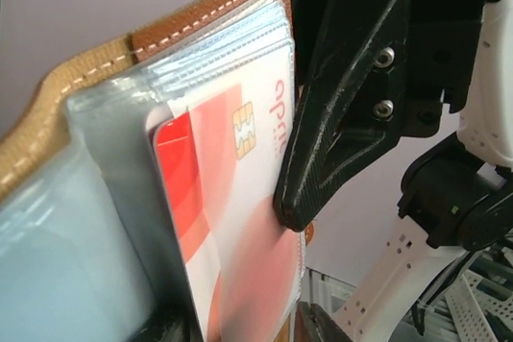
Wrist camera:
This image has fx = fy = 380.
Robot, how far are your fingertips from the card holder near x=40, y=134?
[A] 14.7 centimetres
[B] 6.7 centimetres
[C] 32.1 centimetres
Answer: B
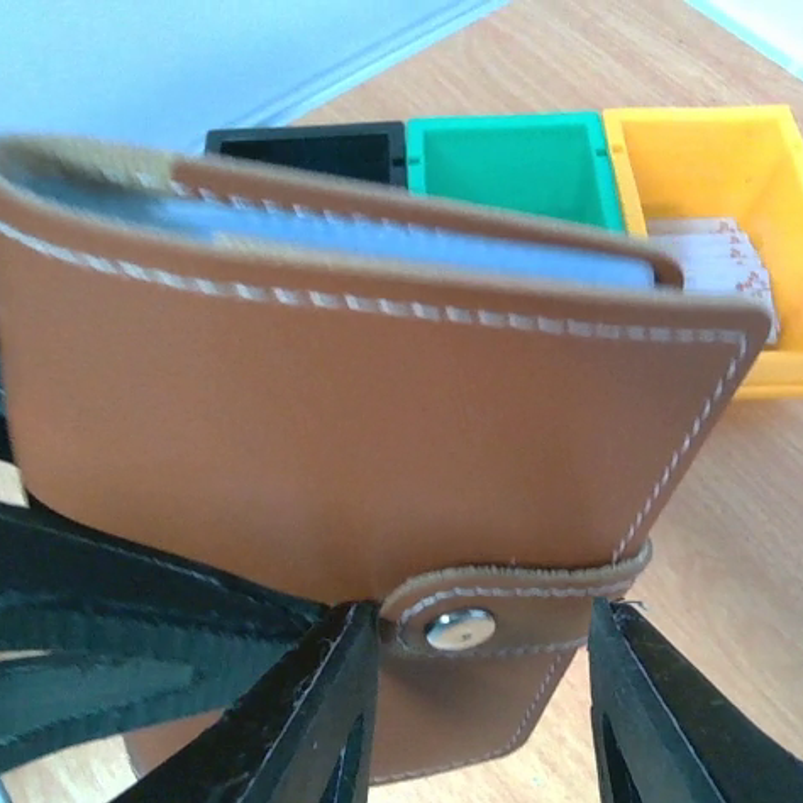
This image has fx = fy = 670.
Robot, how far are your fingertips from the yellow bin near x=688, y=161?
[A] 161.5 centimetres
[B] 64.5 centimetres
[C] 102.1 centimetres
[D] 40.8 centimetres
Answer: D
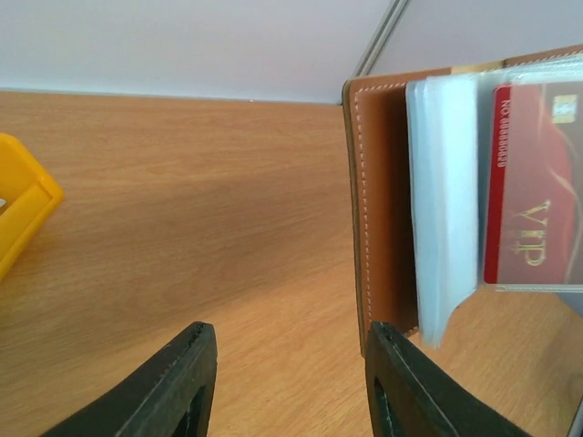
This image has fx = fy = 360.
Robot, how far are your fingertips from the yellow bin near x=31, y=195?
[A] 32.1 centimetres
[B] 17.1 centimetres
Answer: A
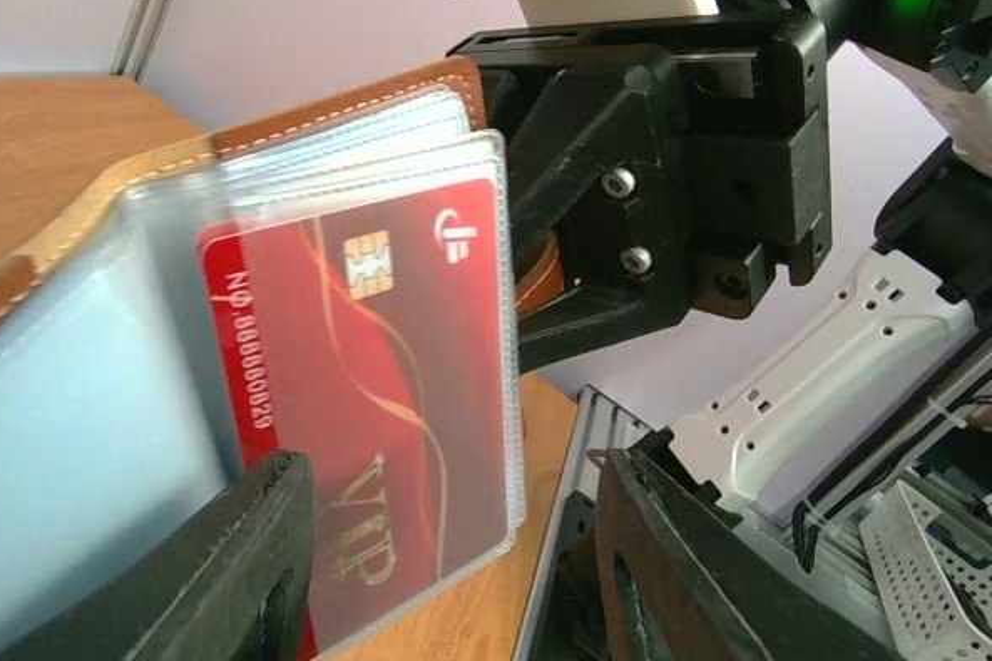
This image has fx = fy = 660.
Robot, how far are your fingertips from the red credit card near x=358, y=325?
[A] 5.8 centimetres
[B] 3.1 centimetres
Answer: B
